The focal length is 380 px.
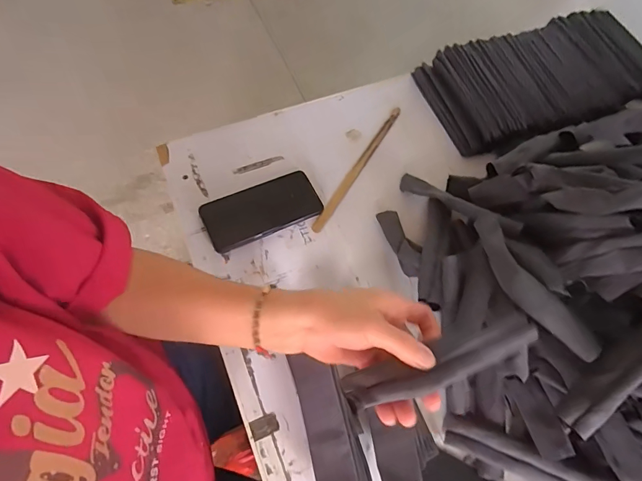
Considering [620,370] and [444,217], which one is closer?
[620,370]

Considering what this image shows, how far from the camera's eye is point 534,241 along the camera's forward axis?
18.44 inches

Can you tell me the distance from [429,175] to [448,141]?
0.074 meters

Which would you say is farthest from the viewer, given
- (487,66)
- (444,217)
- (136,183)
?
(136,183)

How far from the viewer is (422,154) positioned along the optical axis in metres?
0.619

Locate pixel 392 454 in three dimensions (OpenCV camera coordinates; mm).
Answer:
(77, 230, 404)

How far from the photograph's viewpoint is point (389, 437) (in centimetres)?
41.4

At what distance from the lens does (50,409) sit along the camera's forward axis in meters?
0.229

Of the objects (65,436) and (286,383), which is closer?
(65,436)

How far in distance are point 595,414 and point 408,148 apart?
430mm

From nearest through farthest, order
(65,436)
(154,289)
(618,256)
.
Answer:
(65,436)
(154,289)
(618,256)

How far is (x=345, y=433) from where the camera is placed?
406mm

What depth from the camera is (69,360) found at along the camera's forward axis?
0.826 ft

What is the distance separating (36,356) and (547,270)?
1.440 ft

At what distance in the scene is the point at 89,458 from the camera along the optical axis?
24.4 centimetres

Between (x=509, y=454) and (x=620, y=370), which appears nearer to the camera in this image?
(x=620, y=370)

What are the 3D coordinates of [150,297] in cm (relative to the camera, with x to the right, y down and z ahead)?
(-15.4, 5.1, 34.1)

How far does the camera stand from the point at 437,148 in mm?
626

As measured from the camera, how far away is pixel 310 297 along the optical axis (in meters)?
0.324

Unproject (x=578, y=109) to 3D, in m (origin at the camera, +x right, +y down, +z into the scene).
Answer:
(0.411, -0.209, 0.601)

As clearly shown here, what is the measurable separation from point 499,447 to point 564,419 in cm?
9.7

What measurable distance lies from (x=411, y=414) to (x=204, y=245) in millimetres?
350

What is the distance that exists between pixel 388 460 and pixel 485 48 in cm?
64.5
